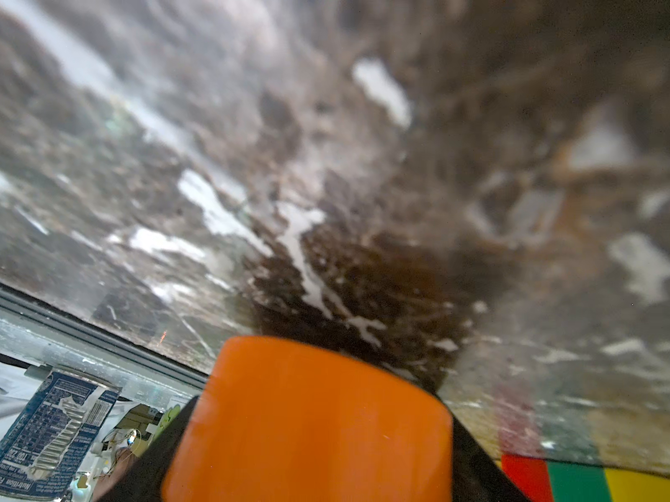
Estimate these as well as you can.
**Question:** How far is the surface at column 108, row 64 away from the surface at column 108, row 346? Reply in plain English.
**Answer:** Approximately 0.187 m.

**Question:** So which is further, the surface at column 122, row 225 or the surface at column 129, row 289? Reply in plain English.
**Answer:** The surface at column 129, row 289 is the farther one.

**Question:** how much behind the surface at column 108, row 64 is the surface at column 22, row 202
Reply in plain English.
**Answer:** I'd say 0.028 m.

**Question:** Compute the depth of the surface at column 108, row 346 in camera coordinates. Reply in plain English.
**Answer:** Close to 0.161 m.

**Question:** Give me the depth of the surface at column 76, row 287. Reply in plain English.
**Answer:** Approximately 0.097 m.

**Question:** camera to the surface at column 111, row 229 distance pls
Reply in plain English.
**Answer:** About 0.060 m.

